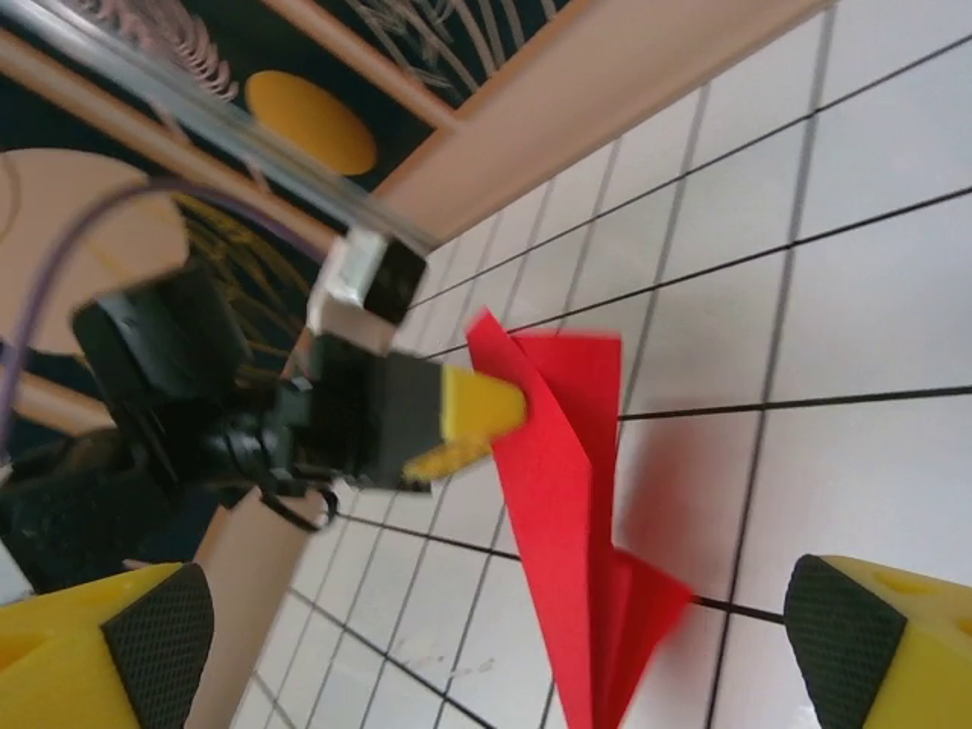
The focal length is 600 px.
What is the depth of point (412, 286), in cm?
32.4
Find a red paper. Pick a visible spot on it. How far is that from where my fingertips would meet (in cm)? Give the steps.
Where the fingertips would meet: pixel (498, 592), depth ≈ 9.3 cm
Red paper: pixel (609, 606), depth ≈ 24.3 cm
Ahead = object depth - fingertip depth = 24.3 - 9.3 = 15.0 cm
Right of the fingertips ≈ 4.9 cm
Down from the fingertips ≈ 6.2 cm
Distance = √(ahead² + right² + down²) = √(15.0² + 4.9² + 6.2²) = 17.0 cm
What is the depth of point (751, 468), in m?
0.293
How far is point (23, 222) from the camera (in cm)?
69.3
